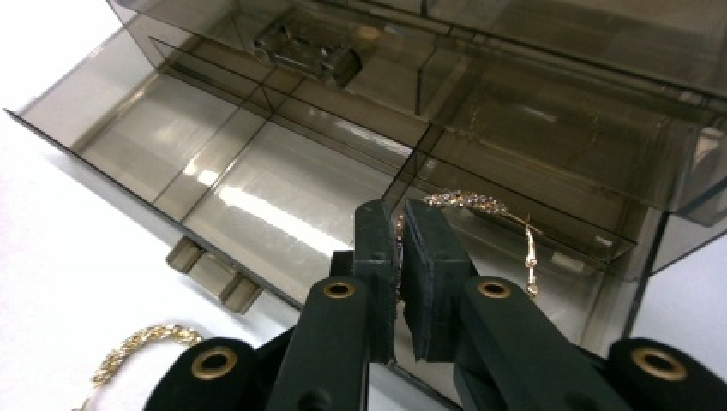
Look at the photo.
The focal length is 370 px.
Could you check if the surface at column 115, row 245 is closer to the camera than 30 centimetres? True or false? True.
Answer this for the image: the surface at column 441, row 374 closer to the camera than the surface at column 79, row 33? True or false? True.
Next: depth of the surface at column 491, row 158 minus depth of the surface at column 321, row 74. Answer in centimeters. 3.9 centimetres.
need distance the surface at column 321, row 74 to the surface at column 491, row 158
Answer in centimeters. 7.6 centimetres.
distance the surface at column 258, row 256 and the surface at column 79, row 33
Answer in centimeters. 19.9 centimetres.
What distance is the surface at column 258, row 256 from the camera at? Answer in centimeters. 13.9 centimetres.
